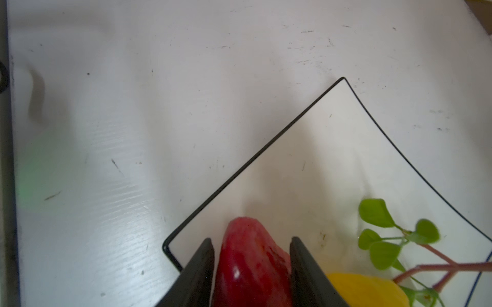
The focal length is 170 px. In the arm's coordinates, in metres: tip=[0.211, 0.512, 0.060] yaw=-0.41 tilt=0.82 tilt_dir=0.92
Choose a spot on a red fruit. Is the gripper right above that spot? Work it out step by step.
Red fruit: pixel (253, 265)
Spot straight below the gripper: (249, 247)
Gap right in the picture ≈ -0.004 m
Gap up in the picture ≈ -0.003 m
Picture right, in the arm's axes = (cos(yaw), sin(yaw)) = (cos(-0.41), sin(-0.41)) = (0.917, -0.399)
Picture up, in the arm's axes = (-sin(yaw), cos(yaw)) = (0.399, 0.917)
Move = gap right × picture right + gap up × picture up = -0.004 × (0.917, -0.399) + (-0.003) × (0.399, 0.917) = (-0.005, -0.001) m
Target = tip + move = (0.211, 0.512) + (-0.005, -0.001) = (0.206, 0.511) m
Length of the move = √((-0.005)² + (-0.001)²) = 0.005 m
Lined up (within 0.02 m)? 0.005 < 0.02, so yes
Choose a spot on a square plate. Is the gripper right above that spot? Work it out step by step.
Square plate: pixel (319, 159)
Spot straight below the gripper: (249, 247)
Gap right in the picture ≈ 0.079 m
Gap up in the picture ≈ 0.062 m
Picture right, in the arm's axes = (cos(yaw), sin(yaw)) = (cos(-0.41), sin(-0.41)) = (0.917, -0.399)
Picture up, in the arm's axes = (-sin(yaw), cos(yaw)) = (0.399, 0.917)
Move = gap right × picture right + gap up × picture up = 0.079 × (0.917, -0.399) + 0.062 × (0.399, 0.917) = (0.097, 0.025) m
Target = tip + move = (0.211, 0.512) + (0.097, 0.025) = (0.308, 0.537) m
Length of the move = √(0.097² + 0.025²) = 0.100 m
Lined up (within 0.02 m)? 0.100 ≥ 0.02, so no
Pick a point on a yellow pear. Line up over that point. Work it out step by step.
Yellow pear: pixel (367, 291)
Spot straight below the gripper: (249, 247)
Gap right in the picture ≈ 0.075 m
Gap up in the picture ≈ -0.026 m
Picture right, in the arm's axes = (cos(yaw), sin(yaw)) = (cos(-0.41), sin(-0.41)) = (0.917, -0.399)
Picture up, in the arm's axes = (-sin(yaw), cos(yaw)) = (0.399, 0.917)
Move = gap right × picture right + gap up × picture up = 0.075 × (0.917, -0.399) + (-0.026) × (0.399, 0.917) = (0.058, -0.054) m
Target = tip + move = (0.211, 0.512) + (0.058, -0.054) = (0.269, 0.458) m
Length of the move = √(0.058² + (-0.054)²) = 0.079 m
Lined up before the move (within 0.02 m)? 0.079 ≥ 0.02, so no
